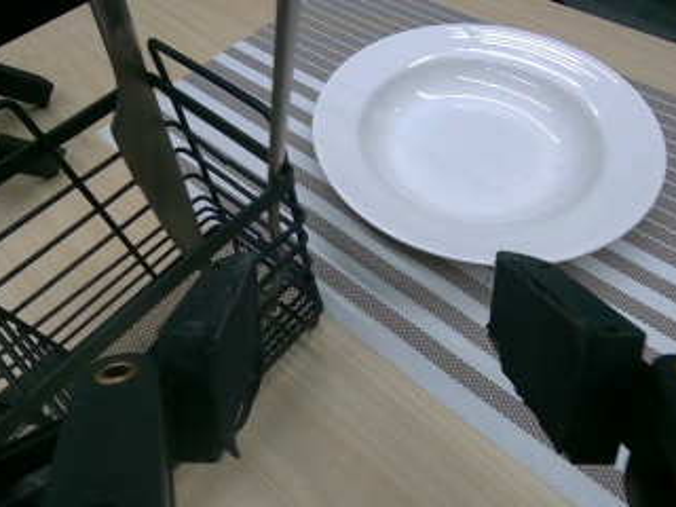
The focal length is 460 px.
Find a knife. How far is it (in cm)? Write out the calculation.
Pixel: (138, 123)
Edges: (112, 136), (161, 120)
Size in pixels = sqrt((161 - 112)^2 + (136 - 120)^2) = 52 px
True size ≈ 1.8 cm
Distance from the camera = focal length * true size / size in pixels = 460 * 1.8 / 52 = 15.9 cm
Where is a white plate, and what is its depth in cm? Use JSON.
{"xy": [489, 144], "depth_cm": 30.7}
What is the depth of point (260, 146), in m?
0.147
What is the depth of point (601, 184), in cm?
26.1
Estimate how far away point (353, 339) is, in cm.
24.8
